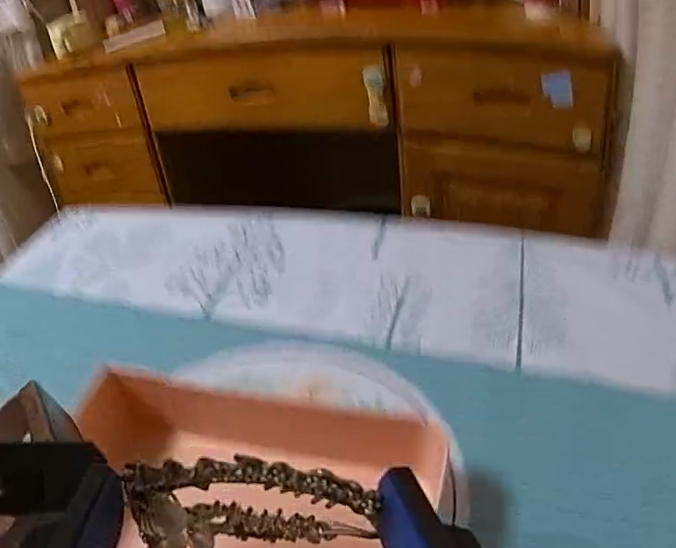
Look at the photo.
### What's the camera depth reading for the spot at pixel (28, 340)?
(A) 0.359 m
(B) 0.777 m
(C) 3.651 m
(D) 1.685 m
(A) 0.359 m

### Which object, the spot at pixel (34, 121) or the spot at pixel (41, 512), has more distance to the camera?
(A) the spot at pixel (41, 512)
(B) the spot at pixel (34, 121)
(B) the spot at pixel (34, 121)

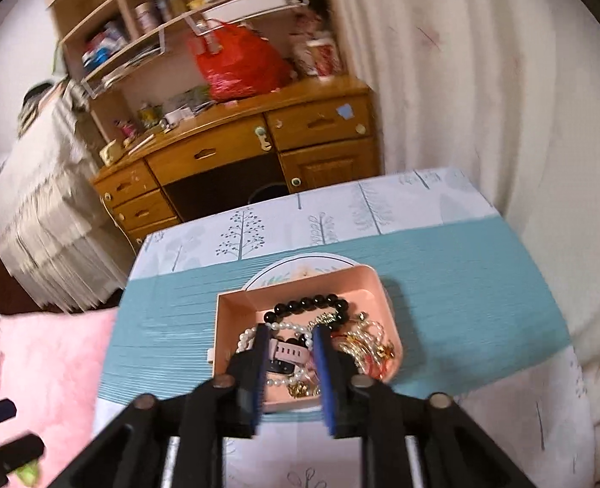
### What's the camera depth reading for the spot at pixel (326, 40)?
(A) 3.884 m
(B) 0.758 m
(C) 2.253 m
(D) 1.307 m
(B) 0.758 m

### Which object, the spot at pixel (88, 407) or the spot at pixel (69, 304), has more distance to the camera?
(A) the spot at pixel (88, 407)
(B) the spot at pixel (69, 304)
(B) the spot at pixel (69, 304)

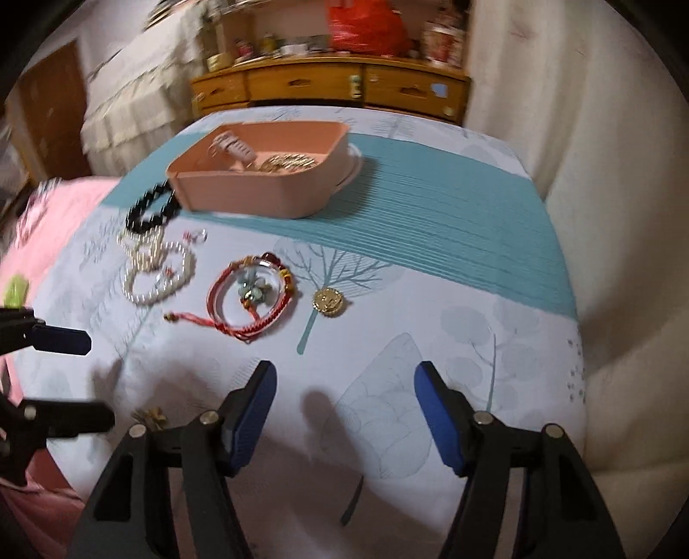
### What's the camera depth reading for the spot at pixel (196, 158)?
(A) 0.597 m
(B) 0.245 m
(C) 0.382 m
(D) 0.931 m
(B) 0.245 m

### Which object, the spot at pixel (155, 268) or the spot at pixel (171, 370), has more distance to the camera?
(A) the spot at pixel (171, 370)
(B) the spot at pixel (155, 268)
(B) the spot at pixel (155, 268)

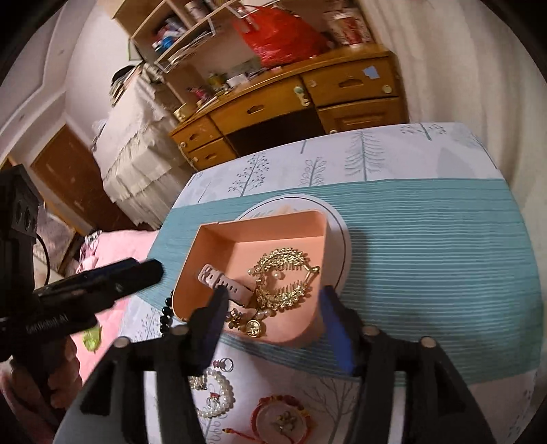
### What's the camera depth reading for the spot at pixel (286, 241)?
(A) 0.148 m
(B) 0.255 m
(B) 0.255 m

### Which object, the spot at pixel (172, 144) or the spot at pixel (154, 344), has more distance to the camera?
(A) the spot at pixel (154, 344)
(B) the spot at pixel (172, 144)
(B) the spot at pixel (172, 144)

